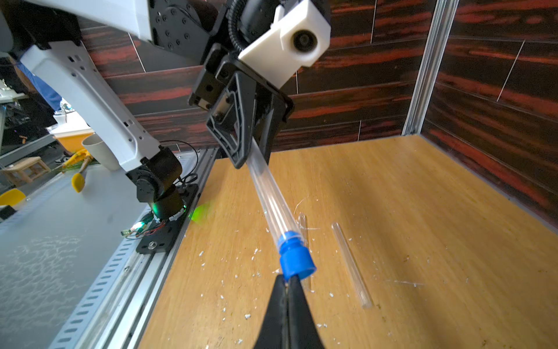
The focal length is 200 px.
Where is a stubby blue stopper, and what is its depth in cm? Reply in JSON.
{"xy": [297, 263], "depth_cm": 9.4}
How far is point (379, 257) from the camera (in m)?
0.34
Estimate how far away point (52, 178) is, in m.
0.71
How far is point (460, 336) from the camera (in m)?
0.25
